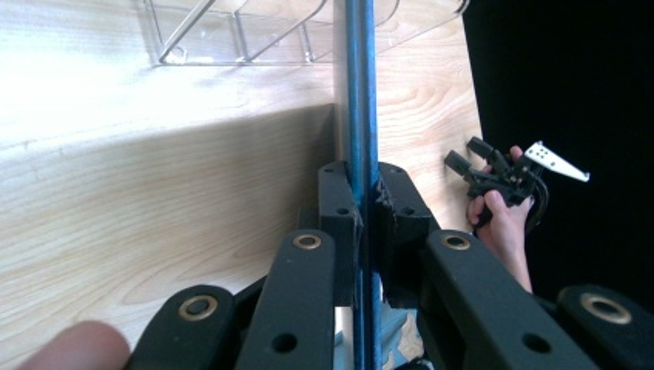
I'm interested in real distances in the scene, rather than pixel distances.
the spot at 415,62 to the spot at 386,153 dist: 6.5 inches
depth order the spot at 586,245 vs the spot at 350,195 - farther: The spot at 586,245
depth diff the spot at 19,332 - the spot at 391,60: -10.3 inches
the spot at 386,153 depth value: 17.6 inches
